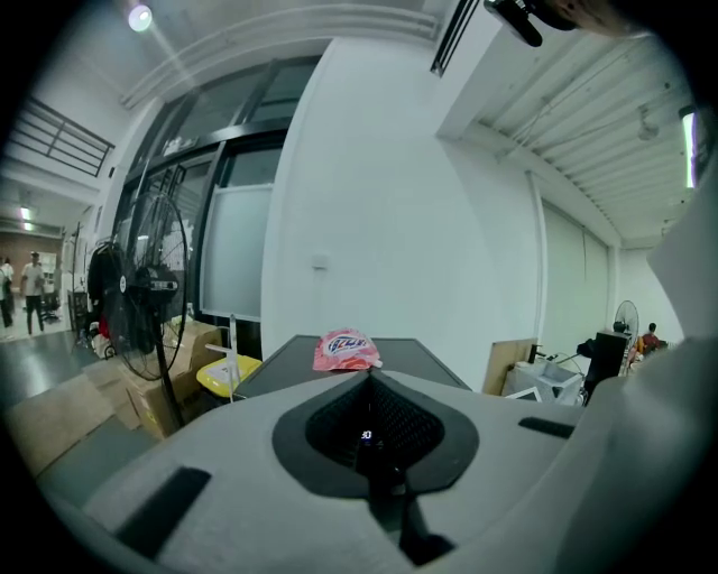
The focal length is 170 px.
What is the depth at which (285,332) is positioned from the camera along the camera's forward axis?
103.4 centimetres

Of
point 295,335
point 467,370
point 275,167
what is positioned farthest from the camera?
point 275,167

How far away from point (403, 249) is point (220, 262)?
63.69 inches

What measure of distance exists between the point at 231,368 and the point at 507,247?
195.2 cm

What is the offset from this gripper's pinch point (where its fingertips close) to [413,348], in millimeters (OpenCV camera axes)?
(207, 211, 583)

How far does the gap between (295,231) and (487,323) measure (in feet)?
5.049

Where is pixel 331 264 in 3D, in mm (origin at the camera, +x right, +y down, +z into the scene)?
(-200, -144, 1043)

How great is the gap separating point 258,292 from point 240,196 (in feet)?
3.150

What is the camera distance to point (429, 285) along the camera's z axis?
108.5cm

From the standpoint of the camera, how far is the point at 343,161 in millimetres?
1025

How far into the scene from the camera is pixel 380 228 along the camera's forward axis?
105.4cm

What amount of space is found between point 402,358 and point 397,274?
1.956ft

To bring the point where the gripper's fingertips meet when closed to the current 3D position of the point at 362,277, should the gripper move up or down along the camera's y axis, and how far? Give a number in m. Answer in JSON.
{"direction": "up", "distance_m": 0.113}

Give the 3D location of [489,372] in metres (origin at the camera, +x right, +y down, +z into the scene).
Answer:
(1.048, 0.715, 1.129)

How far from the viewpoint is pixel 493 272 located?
3.671 feet

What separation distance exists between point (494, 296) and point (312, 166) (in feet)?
5.421

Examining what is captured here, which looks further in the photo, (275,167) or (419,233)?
(275,167)

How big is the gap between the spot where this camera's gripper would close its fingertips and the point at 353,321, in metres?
0.968

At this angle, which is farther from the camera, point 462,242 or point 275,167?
point 275,167

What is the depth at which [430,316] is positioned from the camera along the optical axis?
1.093 meters

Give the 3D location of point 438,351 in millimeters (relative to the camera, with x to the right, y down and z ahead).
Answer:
(529, 459, 1105)

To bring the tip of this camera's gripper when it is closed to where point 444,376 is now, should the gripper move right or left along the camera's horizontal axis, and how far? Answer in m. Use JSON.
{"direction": "right", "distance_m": 0.237}

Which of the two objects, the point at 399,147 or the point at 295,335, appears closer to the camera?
the point at 295,335

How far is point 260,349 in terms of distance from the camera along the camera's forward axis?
1.389 metres

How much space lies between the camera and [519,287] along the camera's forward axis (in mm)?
1145

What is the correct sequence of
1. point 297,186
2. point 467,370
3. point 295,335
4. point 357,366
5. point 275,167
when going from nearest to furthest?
point 357,366
point 295,335
point 297,186
point 467,370
point 275,167

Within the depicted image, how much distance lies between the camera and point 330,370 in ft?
1.550
